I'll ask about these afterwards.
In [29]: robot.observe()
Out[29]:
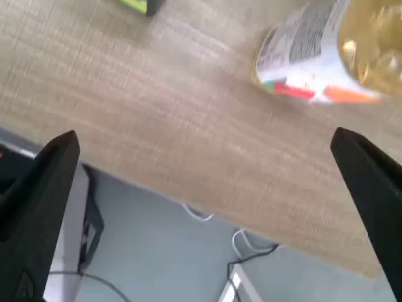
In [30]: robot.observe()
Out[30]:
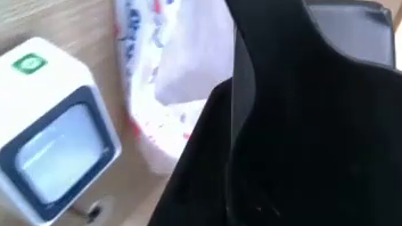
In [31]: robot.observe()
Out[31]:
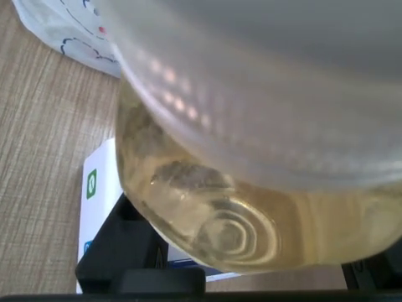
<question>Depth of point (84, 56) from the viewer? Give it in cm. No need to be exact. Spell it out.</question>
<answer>twenty-two centimetres</answer>
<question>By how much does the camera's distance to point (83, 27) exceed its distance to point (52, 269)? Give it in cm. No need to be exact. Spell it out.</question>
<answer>five centimetres</answer>
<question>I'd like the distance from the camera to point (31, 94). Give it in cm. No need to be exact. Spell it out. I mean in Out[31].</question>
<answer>nineteen centimetres</answer>
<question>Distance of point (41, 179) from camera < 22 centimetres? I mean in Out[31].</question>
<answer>yes</answer>
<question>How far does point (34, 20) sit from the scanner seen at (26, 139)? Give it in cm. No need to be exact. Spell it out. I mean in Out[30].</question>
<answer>nine centimetres</answer>
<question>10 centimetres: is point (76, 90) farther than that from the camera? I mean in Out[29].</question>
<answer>yes</answer>
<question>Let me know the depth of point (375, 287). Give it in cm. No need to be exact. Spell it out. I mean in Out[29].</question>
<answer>one hundred twenty-six centimetres</answer>
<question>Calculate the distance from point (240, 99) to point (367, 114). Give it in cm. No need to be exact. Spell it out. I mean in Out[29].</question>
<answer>twelve centimetres</answer>
